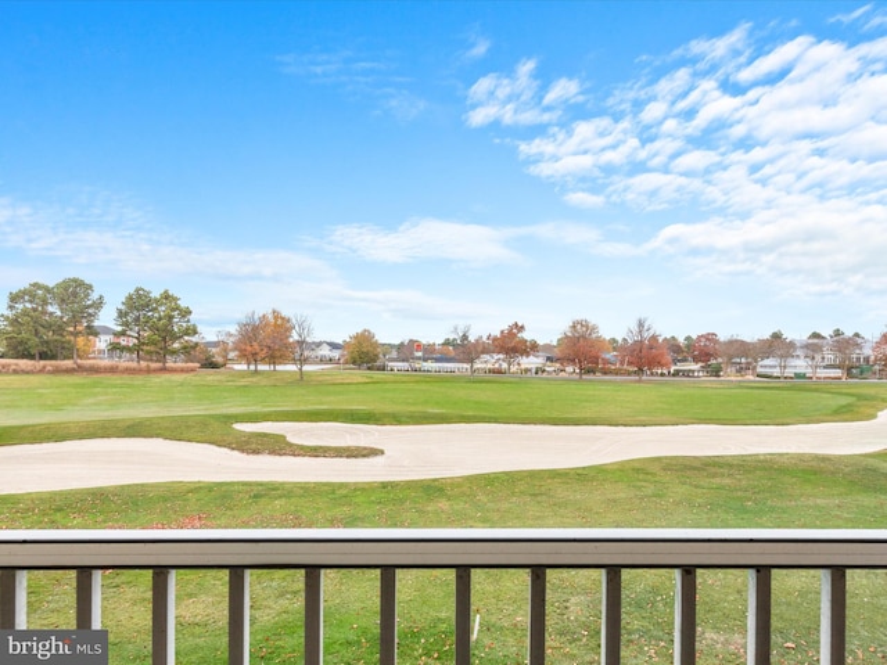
the vertical railing baluster located at (89, 599) range from camera: 85 centimeters
camera-to-spot at (270, 550) distance: 87 centimeters
the spot at (821, 561) camera distance: 88 centimeters
the spot at (369, 543) depth: 88 centimeters
the spot at (521, 541) observed depth: 88 centimeters
